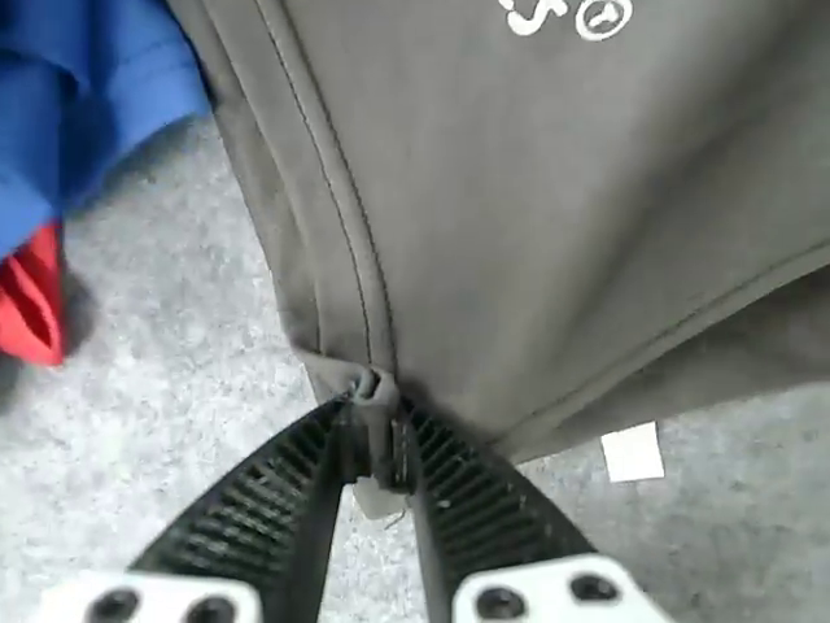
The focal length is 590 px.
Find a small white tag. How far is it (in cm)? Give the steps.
Location: (632, 448)
Endpoints: (605, 459), (659, 449)
Span in pixels = √((659 - 605)² + (459 - 449)²) = 55 px
Actual span ≈ 1.5 cm
Depth = focal length × actual span / span in pixels = 590 × 1.5 / 55 = 16.1 cm
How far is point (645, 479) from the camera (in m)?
0.166
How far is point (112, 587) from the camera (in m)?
0.073
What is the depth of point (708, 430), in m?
0.163
